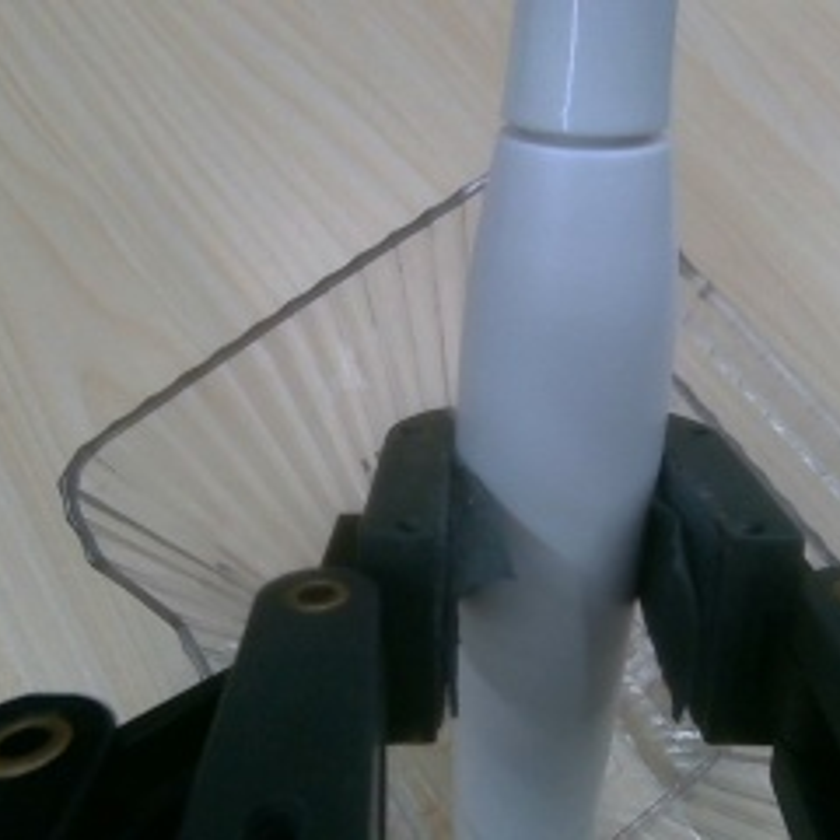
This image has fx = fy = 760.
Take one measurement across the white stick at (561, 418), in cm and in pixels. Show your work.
Physical size ≈ 2.3 cm
Edge pixels: (461, 412), (664, 426)
Size in pixels = √((664 − 461)² + (426 − 412)²) = 203 px
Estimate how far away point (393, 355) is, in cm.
23.1
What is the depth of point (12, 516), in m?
0.213
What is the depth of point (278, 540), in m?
0.210
